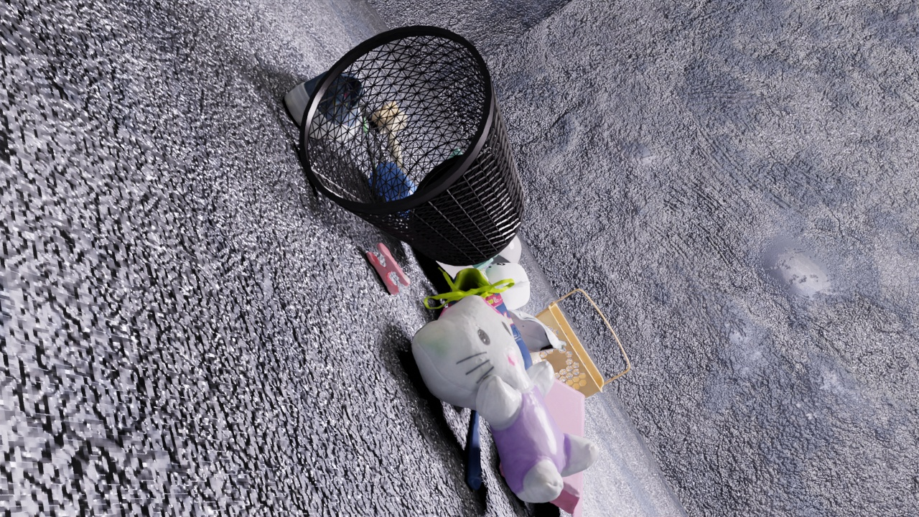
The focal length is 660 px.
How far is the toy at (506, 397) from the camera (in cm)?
64.9
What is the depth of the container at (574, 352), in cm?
125.6
